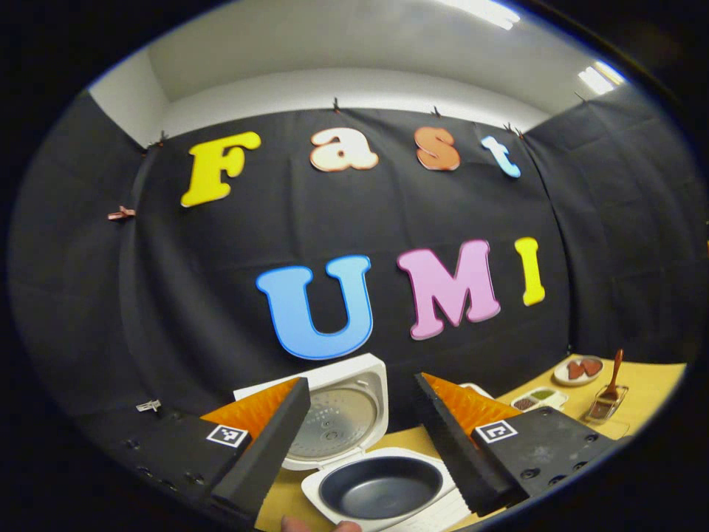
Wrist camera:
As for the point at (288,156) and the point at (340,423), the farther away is the point at (288,156).
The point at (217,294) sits 58.5 centimeters from the camera.
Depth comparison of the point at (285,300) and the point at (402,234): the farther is the point at (402,234).
